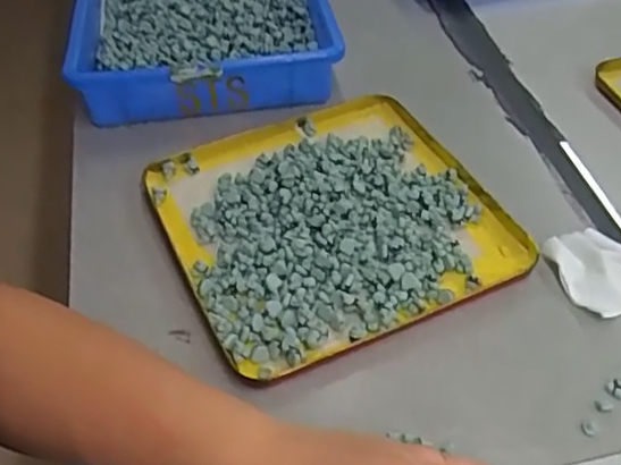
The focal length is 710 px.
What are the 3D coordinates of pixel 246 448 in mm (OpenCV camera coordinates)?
(-33, 113, 376)

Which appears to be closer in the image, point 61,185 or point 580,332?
point 580,332

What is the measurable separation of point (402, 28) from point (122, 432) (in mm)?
629

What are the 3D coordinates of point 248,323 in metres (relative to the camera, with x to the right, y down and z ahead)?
(-0.043, 0.063, 0.493)

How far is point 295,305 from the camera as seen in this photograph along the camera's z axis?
50.3 centimetres

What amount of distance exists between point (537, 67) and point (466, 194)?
410mm

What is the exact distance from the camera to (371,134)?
0.648m

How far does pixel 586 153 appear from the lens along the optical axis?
71.8 cm

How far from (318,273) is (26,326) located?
0.655ft

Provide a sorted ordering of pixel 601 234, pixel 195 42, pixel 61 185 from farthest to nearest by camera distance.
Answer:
1. pixel 61 185
2. pixel 195 42
3. pixel 601 234

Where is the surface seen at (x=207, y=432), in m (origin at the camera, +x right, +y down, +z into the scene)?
(-0.055, 0.107, 0.383)

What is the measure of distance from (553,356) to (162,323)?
0.272 metres

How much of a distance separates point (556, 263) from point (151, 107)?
0.380 m

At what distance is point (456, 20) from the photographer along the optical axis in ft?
2.619

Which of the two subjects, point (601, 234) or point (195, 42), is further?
point (195, 42)

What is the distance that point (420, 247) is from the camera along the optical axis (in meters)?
0.536

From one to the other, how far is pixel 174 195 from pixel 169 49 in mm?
198

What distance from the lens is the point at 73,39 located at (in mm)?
686

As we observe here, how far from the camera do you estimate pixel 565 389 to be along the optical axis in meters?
0.458

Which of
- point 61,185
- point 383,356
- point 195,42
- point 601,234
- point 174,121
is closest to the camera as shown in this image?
point 383,356

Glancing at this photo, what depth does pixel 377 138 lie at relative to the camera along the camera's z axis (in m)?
0.642

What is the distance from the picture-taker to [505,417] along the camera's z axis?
445 millimetres

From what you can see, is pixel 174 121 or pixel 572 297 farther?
pixel 174 121
